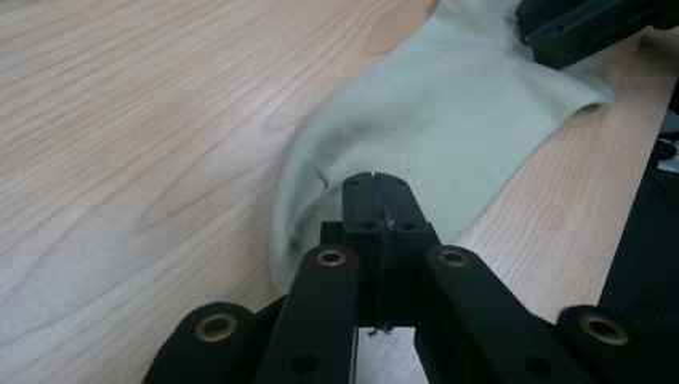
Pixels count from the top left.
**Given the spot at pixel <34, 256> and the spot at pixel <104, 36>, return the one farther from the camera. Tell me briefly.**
The spot at pixel <104, 36> sits farther back.

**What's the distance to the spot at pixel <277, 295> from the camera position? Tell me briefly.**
Depth: 9.6 centimeters.

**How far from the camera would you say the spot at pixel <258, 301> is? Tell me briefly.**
The camera is 9.5 centimeters from the spot at pixel <258, 301>.

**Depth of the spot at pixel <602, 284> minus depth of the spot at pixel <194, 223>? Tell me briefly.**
Looks like 2.5 centimeters.

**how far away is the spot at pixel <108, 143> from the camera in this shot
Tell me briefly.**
10.5 centimeters or so.

